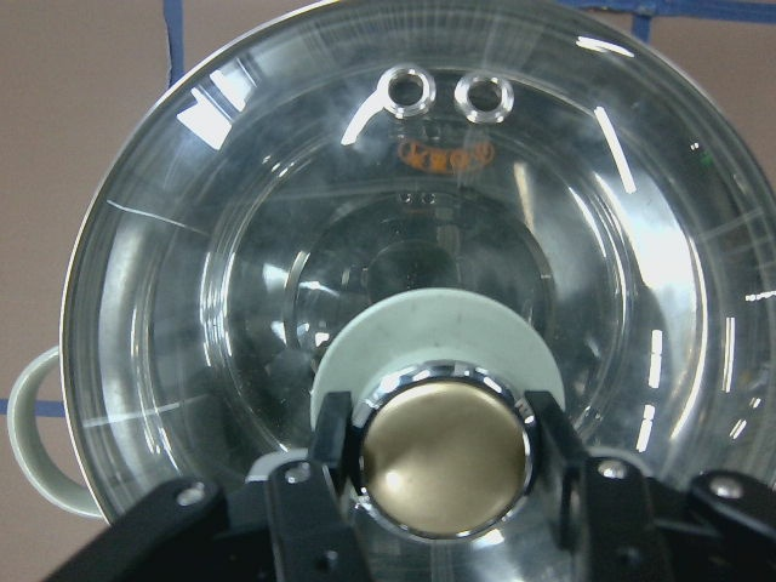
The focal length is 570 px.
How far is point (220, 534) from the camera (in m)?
0.101
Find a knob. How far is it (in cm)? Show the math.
Position in the image: (448, 456)
Edges: (384, 402), (505, 512)
Span in the image = √((505 − 384)² + (512 − 402)²) = 164 px
Actual span ≈ 3.6 cm
Distance = focal length × actual span ÷ span in the image = 570 × 3.6 ÷ 164 = 12.5 cm
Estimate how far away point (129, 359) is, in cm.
18.1
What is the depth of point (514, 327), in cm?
14.5
